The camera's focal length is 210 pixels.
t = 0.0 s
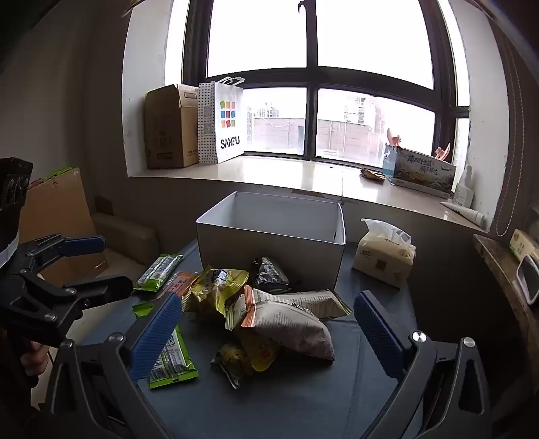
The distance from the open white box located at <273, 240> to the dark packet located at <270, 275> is 7 cm.
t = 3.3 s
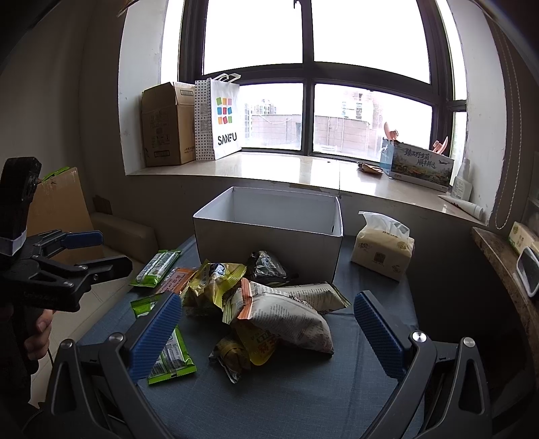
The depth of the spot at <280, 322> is 22 cm.
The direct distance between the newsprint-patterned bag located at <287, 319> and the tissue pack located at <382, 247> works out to 29 cm.
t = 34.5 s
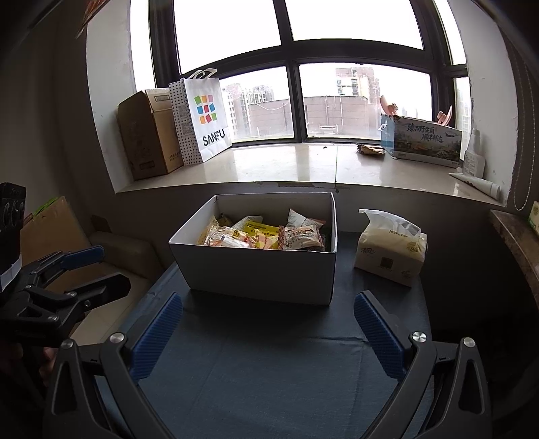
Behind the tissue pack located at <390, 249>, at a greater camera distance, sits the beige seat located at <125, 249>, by 50 cm.
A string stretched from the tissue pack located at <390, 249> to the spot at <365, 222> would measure 17 cm.
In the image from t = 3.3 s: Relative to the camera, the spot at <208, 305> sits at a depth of 31 cm.
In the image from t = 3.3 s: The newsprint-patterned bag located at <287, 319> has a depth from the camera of 23 cm.
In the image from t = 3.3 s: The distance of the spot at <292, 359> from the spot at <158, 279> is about 30 cm.
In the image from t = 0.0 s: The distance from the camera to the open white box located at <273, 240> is 37 cm.
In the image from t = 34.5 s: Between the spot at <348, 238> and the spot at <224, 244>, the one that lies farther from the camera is the spot at <348, 238>.
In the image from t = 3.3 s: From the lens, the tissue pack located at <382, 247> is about 40 cm away.
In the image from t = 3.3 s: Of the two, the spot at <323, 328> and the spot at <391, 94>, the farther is the spot at <391, 94>.
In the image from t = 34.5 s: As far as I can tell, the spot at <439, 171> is 48 cm from the camera.
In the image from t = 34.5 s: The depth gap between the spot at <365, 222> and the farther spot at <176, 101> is 21 cm.
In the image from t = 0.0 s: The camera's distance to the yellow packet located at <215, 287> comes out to 29 cm.
